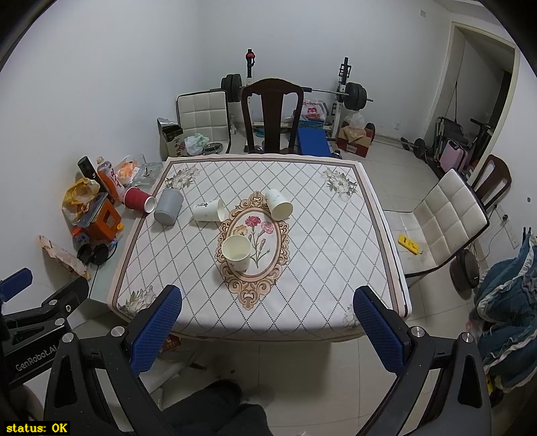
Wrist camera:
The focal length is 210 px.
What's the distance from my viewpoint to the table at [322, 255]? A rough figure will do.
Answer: 587 mm
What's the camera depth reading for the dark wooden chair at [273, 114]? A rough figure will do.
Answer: 1263 mm
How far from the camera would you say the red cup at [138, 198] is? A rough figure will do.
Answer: 639 mm
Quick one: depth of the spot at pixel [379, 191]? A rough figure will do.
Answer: 1785 mm
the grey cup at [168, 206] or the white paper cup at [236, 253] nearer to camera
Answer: the white paper cup
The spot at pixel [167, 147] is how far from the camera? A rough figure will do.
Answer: 1182 mm
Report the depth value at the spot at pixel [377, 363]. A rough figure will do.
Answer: 914 mm
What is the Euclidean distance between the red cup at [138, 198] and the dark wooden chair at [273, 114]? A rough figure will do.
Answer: 1045 mm
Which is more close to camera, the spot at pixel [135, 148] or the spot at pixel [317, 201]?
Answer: the spot at pixel [317, 201]
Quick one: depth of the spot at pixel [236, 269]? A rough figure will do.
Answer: 549 mm
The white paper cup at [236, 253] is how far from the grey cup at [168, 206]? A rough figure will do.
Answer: 294 mm
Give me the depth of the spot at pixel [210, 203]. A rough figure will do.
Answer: 620 mm
